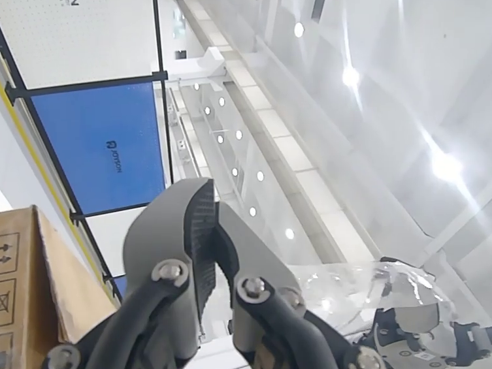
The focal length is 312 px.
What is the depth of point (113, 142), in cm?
274.6
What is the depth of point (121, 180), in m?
3.090
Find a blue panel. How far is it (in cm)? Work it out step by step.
Position in the image: (97, 148)
Opposite edges: (54, 156), (159, 143)
Size in the image = √((159 − 54)² + (156 − 143)²) = 106 px
True size ≈ 93.9 cm
Distance = focal length × true size / size in the image = 312 × 93.9 / 106 = 276.4 cm
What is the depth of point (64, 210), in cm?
303.8
